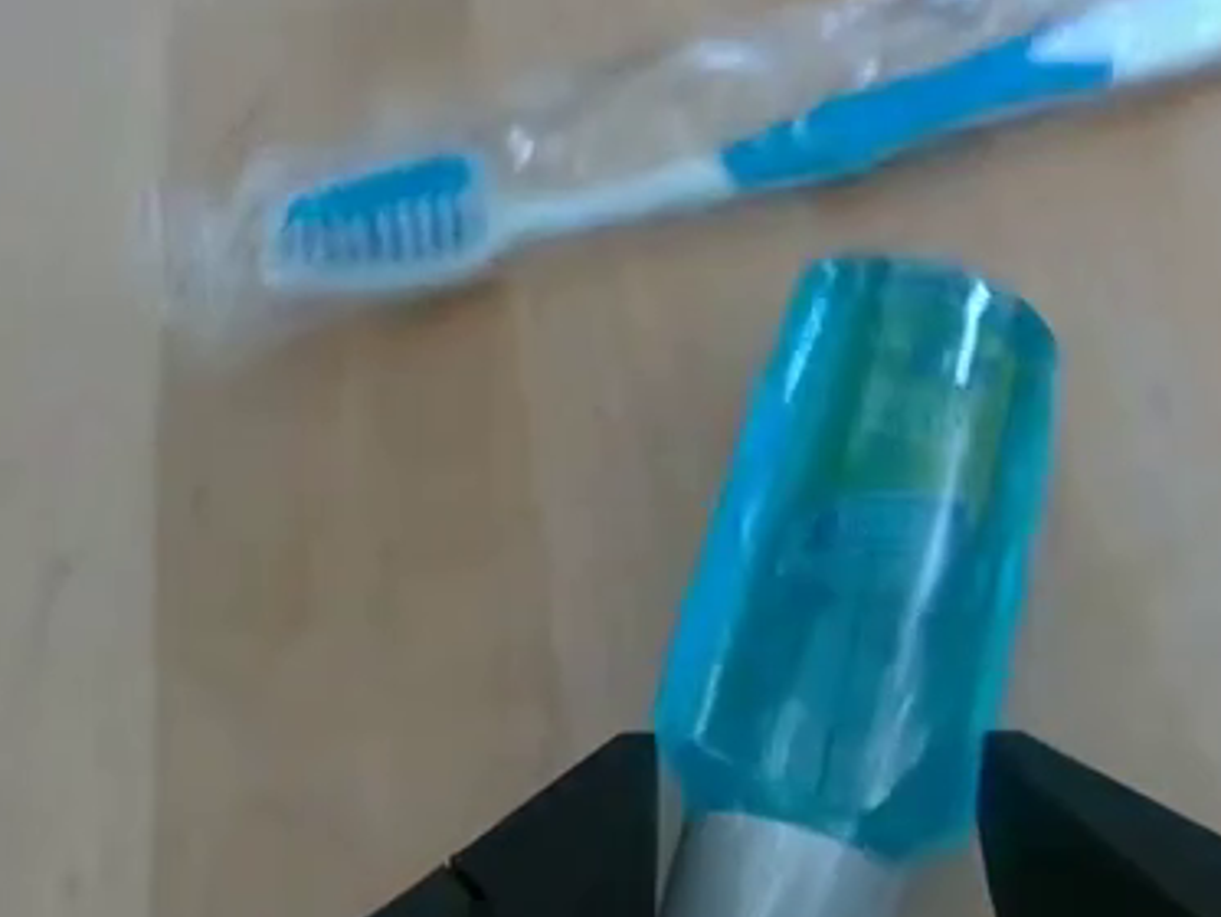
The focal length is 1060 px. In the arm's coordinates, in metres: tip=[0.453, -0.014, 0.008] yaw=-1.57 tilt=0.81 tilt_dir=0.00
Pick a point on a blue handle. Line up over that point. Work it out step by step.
Blue handle: pixel (885, 119)
Spot straight below the gripper: (814, 769)
Error right in the picture ≈ 0.013 m
Error up in the picture ≈ 0.094 m
Picture right, in the arm's axes = (cos(yaw), sin(yaw)) = (cos(-1.57), sin(-1.57)) = (0.001, -1.000)
Picture up, in the arm's axes = (-sin(yaw), cos(yaw)) = (1.000, 0.001)
Move = error right × picture right + error up × picture up = 0.013 × (0.001, -1.000) + 0.094 × (1.000, 0.001) = (0.094, -0.013) m
Target = tip + move = (0.453, -0.014) + (0.094, -0.013) = (0.547, -0.027) m
Length of the move = √(0.094² + (-0.013)²) = 0.095 m
Already lined up (within 0.02 m)? 0.095 ≥ 0.02, so no
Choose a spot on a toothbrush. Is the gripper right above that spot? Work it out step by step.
Toothbrush: pixel (391, 230)
Spot straight below the gripper: (814, 769)
Error right in the picture ≈ -0.054 m
Error up in the picture ≈ 0.072 m
Picture right, in the arm's axes = (cos(yaw), sin(yaw)) = (cos(-1.57), sin(-1.57)) = (0.001, -1.000)
Picture up, in the arm's axes = (-sin(yaw), cos(yaw)) = (1.000, 0.001)
Move = error right × picture right + error up × picture up = -0.054 × (0.001, -1.000) + 0.072 × (1.000, 0.001) = (0.072, 0.054) m
Target = tip + move = (0.453, -0.014) + (0.072, 0.054) = (0.525, 0.040) m
Length of the move = √(0.072² + 0.054²) = 0.090 m
Lined up (within 0.02 m)? 0.090 ≥ 0.02, so no
